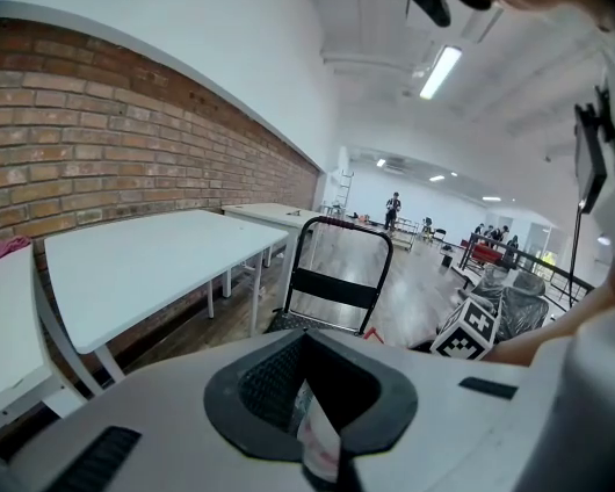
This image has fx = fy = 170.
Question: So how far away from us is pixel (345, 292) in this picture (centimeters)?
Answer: 95.1

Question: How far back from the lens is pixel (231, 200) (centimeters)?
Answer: 121.0

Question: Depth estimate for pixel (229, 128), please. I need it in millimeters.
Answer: 952

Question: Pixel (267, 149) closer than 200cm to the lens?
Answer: Yes

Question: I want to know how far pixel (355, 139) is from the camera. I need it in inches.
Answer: 128.9

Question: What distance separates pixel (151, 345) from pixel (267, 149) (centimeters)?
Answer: 174.0

